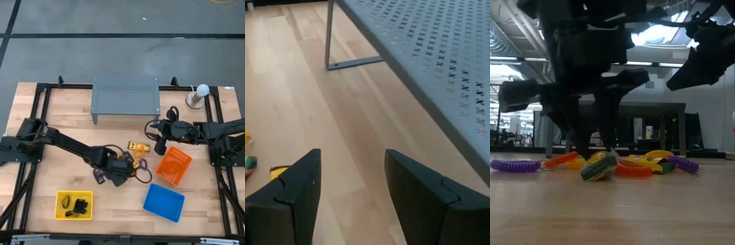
### For the surface at (446, 60) and the surface at (368, 67), which is farther from the camera?
[1] the surface at (368, 67) [2] the surface at (446, 60)
1

### whats closer to the camera the surface at (370, 67) or the grey shelf @ (459, 75)
[1] the surface at (370, 67) [2] the grey shelf @ (459, 75)
2

### What's the distance between the surface at (366, 190) and the surface at (388, 30)?
[1] 30.0 cm [2] 86.9 cm [3] 17.6 cm [4] 51.1 cm
3

### Which is at less depth: the surface at (465, 214) or the surface at (482, 139)?
[1] the surface at (465, 214) [2] the surface at (482, 139)
1

### Distance, the surface at (368, 67) to the grey shelf @ (459, 75)?
[1] 44.8 cm [2] 23.1 cm
2

### Please compute the straight-line distance between the surface at (370, 67) and the surface at (482, 139).
[1] 28.7 cm [2] 17.2 cm
1

### How far from the camera would you say the surface at (388, 30) is?
[1] 22.8 cm [2] 74.2 cm [3] 41.2 cm [4] 133.9 cm
1

